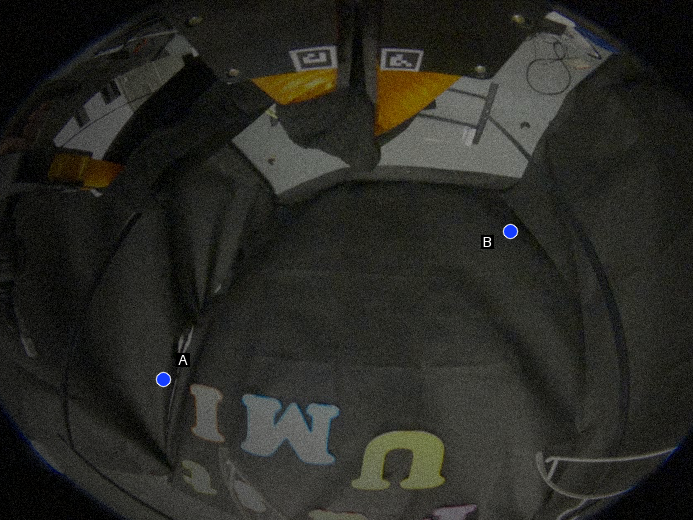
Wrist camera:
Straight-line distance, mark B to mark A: 1.448 meters.
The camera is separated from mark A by 0.682 meters.
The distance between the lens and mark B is 0.883 meters.
